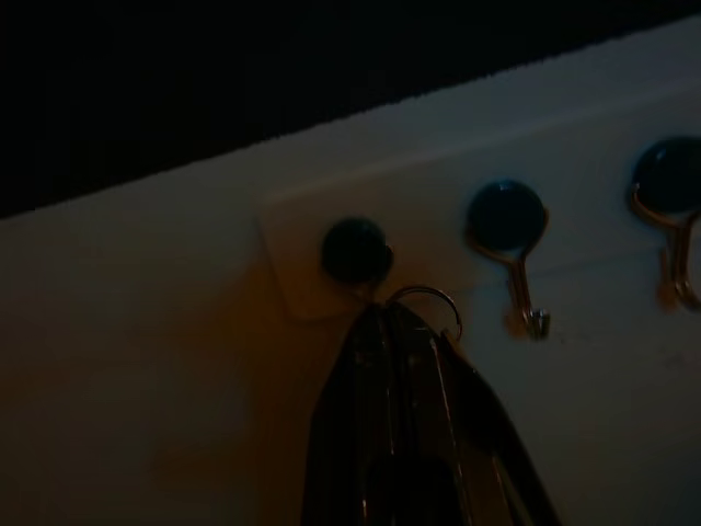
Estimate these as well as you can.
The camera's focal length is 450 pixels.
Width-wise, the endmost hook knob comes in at 21 mm.
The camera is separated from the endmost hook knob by 136 mm.
